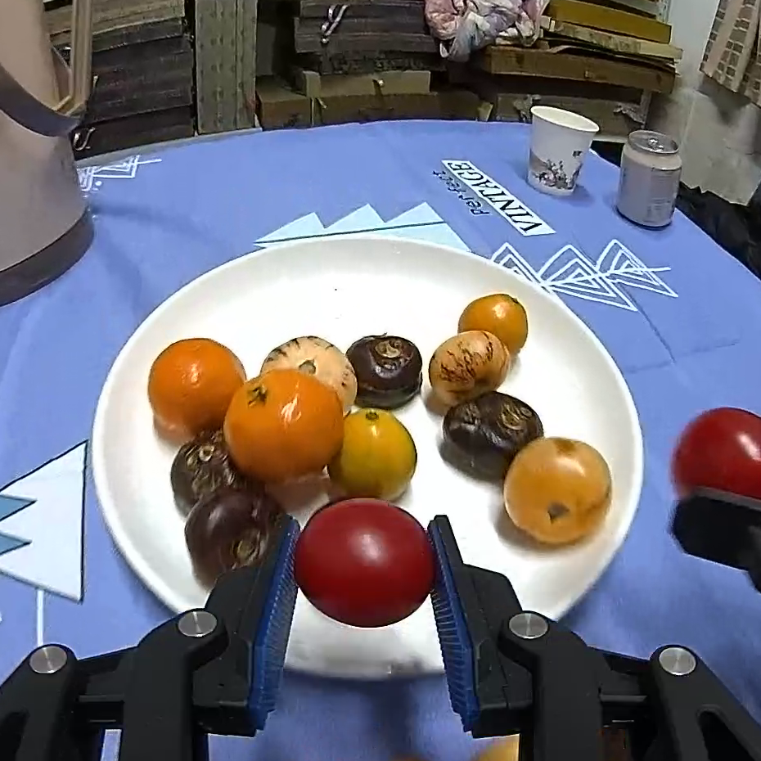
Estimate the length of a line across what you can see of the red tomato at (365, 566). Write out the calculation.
Actual size ≈ 2.9 cm
Endpoints: (365, 497), (365, 628)
Apparent size = 628 − 497 = 131 px
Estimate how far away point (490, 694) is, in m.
0.066
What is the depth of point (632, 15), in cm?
104.2
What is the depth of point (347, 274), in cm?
31.6
